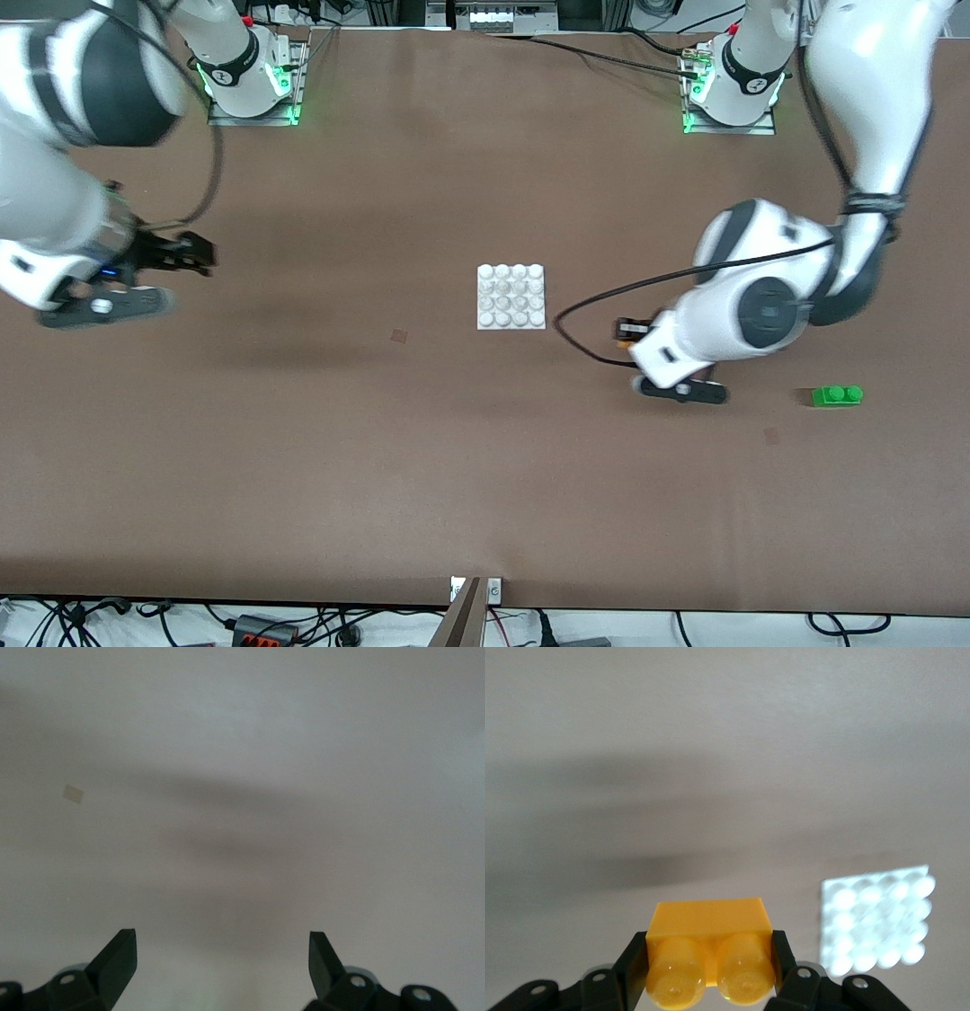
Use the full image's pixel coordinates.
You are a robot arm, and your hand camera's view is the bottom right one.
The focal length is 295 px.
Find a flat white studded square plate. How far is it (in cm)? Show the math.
Pixel: (875, 921)
Opposite edges: (820, 929), (929, 913)
Span in pixels = √((929 − 820)² + (929 − 913)²) = 110 px
Actual span ≈ 13.8 cm
Distance = focal length × actual span / span in pixels = 295 × 13.8 / 110 = 37.0 cm
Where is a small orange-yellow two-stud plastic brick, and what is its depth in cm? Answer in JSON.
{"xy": [709, 957], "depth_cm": 14.5}
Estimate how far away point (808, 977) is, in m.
0.109
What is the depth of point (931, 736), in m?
0.301
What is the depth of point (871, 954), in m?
0.376
